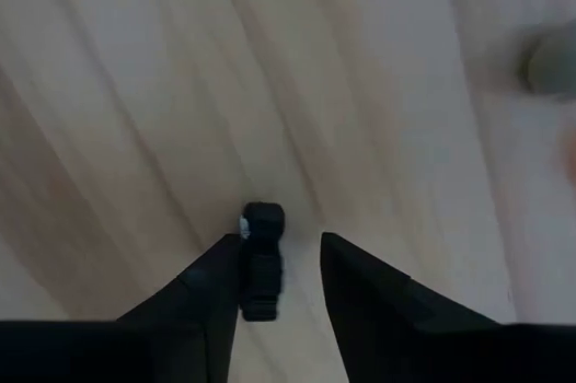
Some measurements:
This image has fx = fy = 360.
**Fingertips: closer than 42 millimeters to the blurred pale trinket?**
No

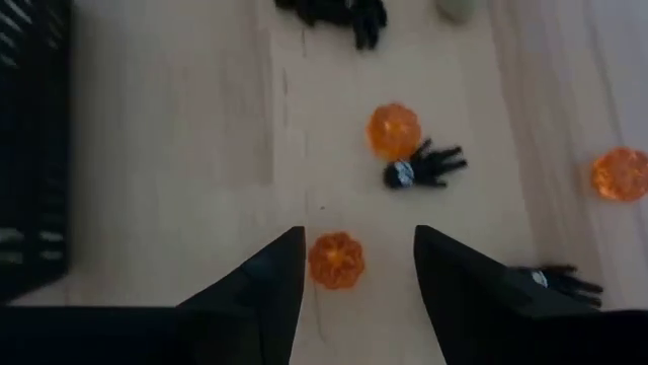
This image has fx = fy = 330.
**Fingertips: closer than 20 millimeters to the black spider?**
No

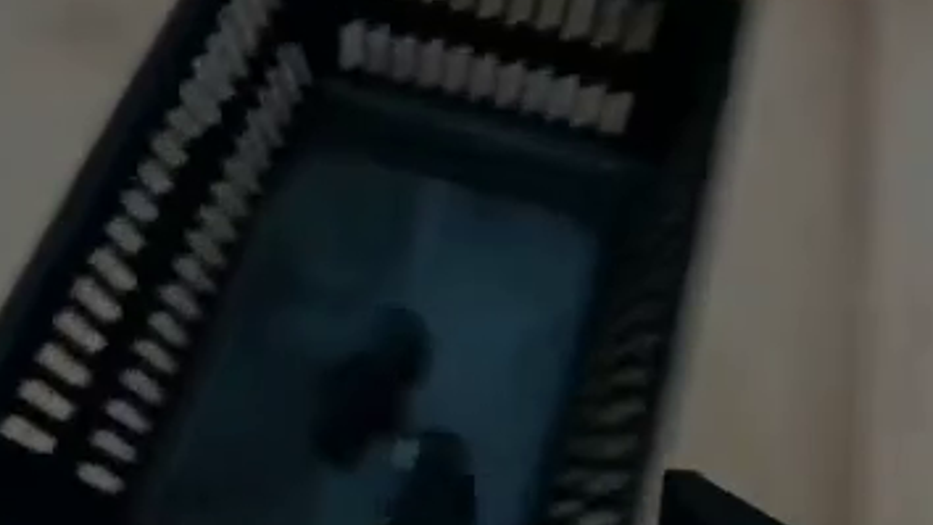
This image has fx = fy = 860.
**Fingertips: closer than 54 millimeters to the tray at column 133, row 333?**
No

